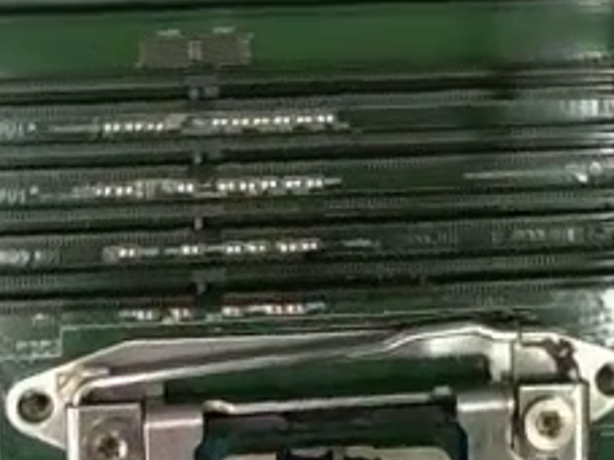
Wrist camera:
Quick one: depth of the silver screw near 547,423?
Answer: Estimated at 6.9 inches.
